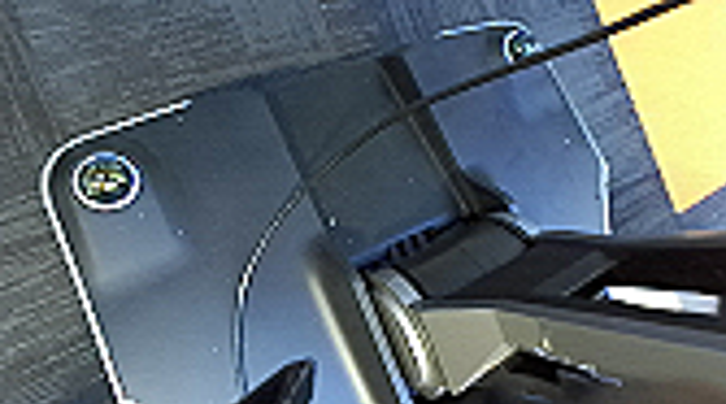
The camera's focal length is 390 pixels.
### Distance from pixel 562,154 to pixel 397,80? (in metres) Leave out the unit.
0.254

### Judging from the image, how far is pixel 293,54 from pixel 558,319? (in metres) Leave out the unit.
0.664

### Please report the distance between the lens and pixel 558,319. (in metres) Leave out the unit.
0.216

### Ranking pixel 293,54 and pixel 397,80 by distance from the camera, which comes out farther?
pixel 293,54

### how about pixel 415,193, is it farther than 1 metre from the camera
No.

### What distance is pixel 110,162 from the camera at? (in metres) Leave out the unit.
0.357

